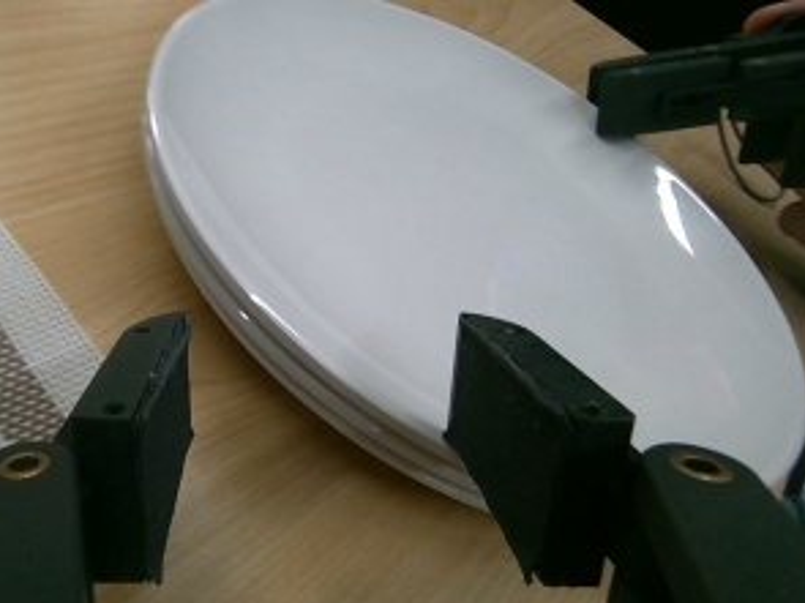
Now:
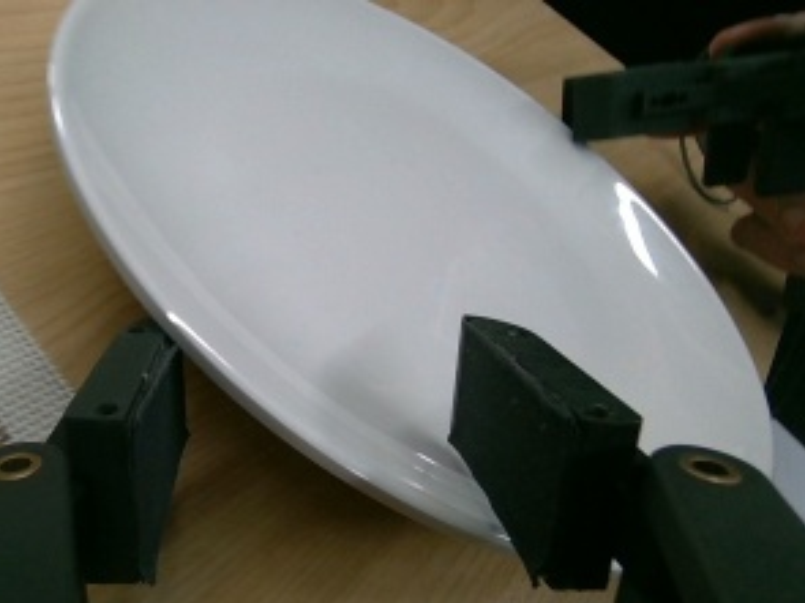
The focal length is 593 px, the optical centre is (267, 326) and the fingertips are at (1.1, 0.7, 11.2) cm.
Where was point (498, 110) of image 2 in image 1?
[540, 106]
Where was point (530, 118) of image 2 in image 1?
[572, 113]
